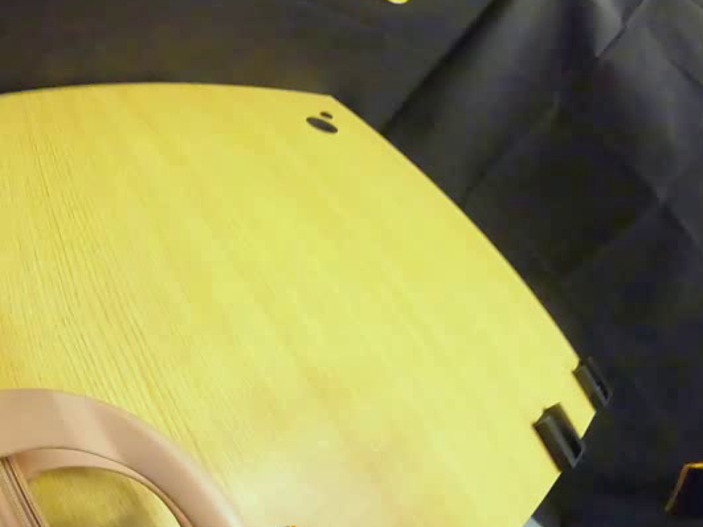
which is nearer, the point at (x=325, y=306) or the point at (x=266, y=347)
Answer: The point at (x=266, y=347).
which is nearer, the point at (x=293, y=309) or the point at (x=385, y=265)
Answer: The point at (x=293, y=309).
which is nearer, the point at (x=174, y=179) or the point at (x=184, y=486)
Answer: The point at (x=184, y=486).
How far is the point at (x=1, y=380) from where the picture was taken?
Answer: Approx. 16.7 centimetres.
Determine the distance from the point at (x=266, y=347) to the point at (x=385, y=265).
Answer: Approx. 18.1 centimetres.
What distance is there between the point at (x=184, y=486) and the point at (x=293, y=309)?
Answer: Approx. 21.6 centimetres.
